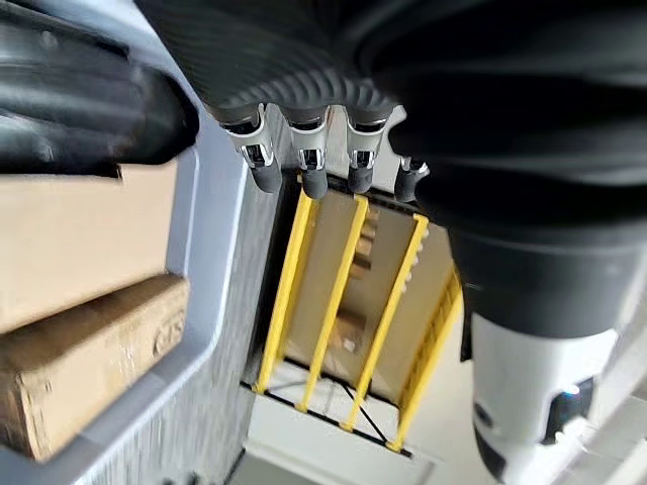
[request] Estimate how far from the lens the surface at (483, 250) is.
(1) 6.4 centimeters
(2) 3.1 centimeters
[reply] (1)
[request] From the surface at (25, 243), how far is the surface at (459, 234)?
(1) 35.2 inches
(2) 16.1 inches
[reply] (2)
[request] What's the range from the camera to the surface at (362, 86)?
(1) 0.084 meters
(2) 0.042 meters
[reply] (1)
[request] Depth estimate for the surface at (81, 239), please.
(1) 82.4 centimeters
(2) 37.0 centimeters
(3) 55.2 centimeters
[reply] (2)
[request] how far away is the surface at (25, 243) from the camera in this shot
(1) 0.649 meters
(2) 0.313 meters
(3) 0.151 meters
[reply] (2)
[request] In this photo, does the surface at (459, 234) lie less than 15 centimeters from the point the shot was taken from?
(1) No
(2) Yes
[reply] (2)
